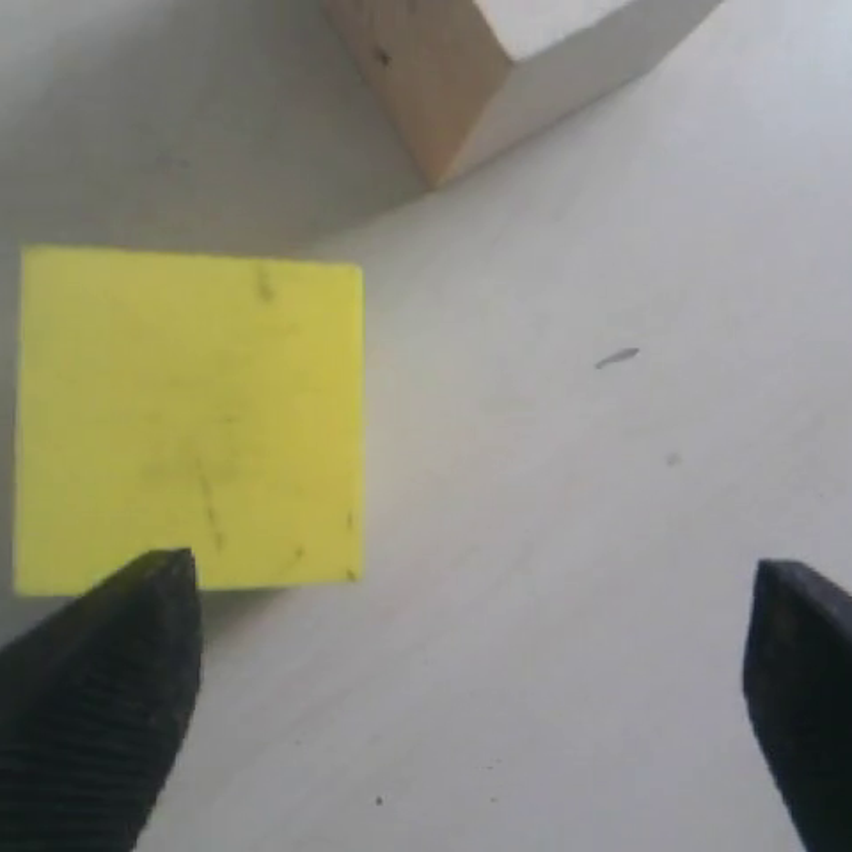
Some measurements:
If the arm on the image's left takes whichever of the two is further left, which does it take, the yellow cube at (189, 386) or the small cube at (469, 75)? the yellow cube
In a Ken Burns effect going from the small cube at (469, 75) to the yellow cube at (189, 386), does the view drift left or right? left
